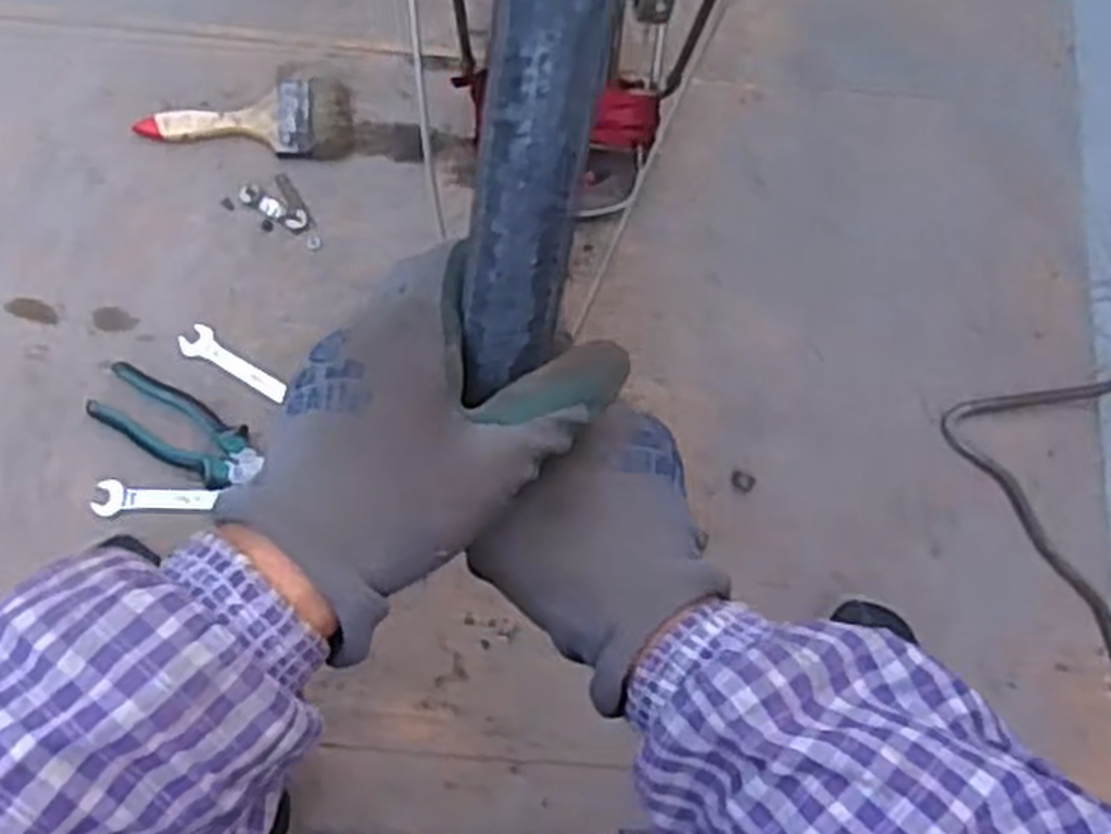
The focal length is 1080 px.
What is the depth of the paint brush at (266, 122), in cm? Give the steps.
Edges: (133, 124), (353, 122)
Actual size across the view: about 19.2 cm
Size in the image = sqrt((353 - 133)^2 + (124 - 122)^2) = 220 px
Depth = focal length * actual size / size in the image = 1080 * 19.2 / 220 = 94.3 cm
